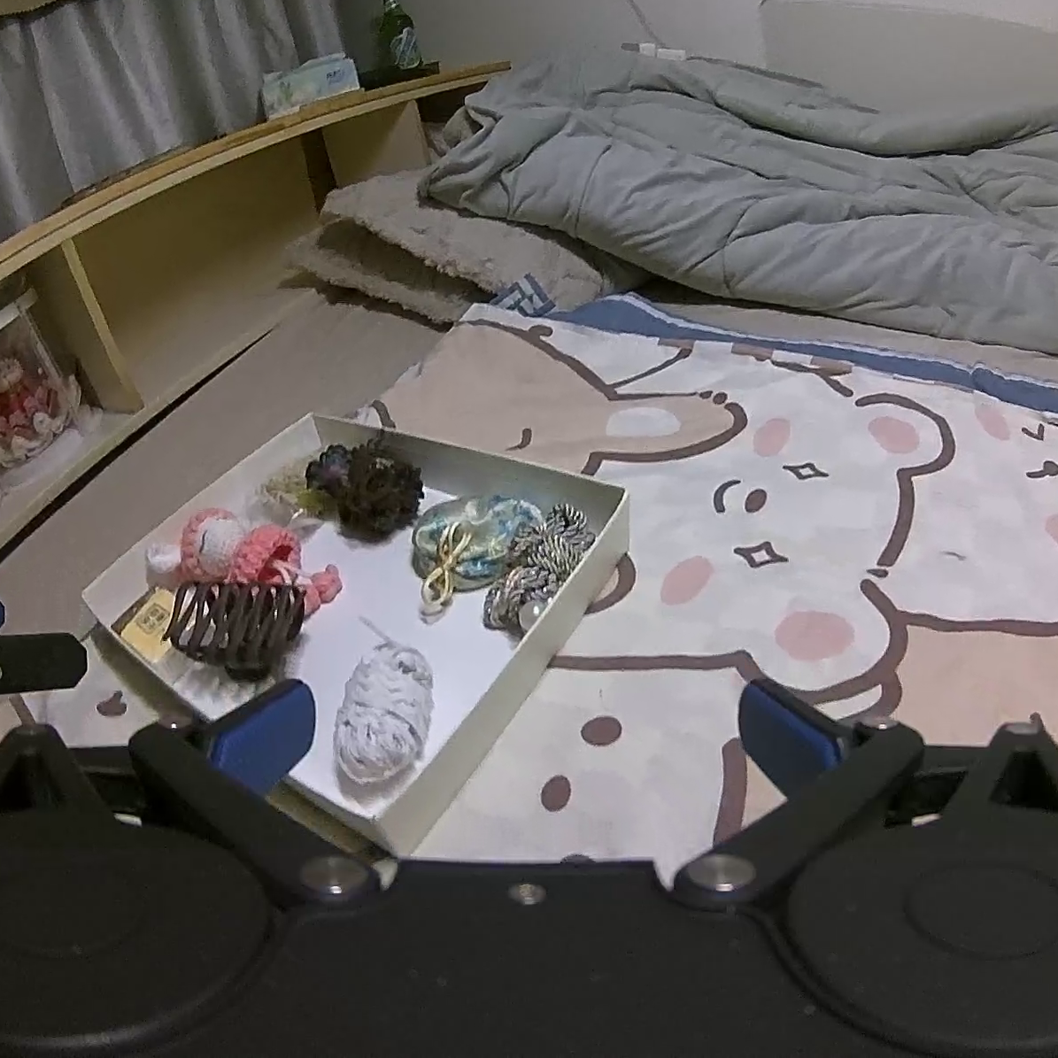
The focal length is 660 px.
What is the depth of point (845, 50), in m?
0.86
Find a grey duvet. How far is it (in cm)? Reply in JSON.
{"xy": [1037, 228], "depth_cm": 59.1}
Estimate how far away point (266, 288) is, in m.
1.03
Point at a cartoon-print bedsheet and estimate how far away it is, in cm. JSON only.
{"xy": [958, 564], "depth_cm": 37.9}
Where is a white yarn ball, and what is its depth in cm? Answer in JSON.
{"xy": [382, 720], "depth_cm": 32.3}
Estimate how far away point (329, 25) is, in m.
1.11
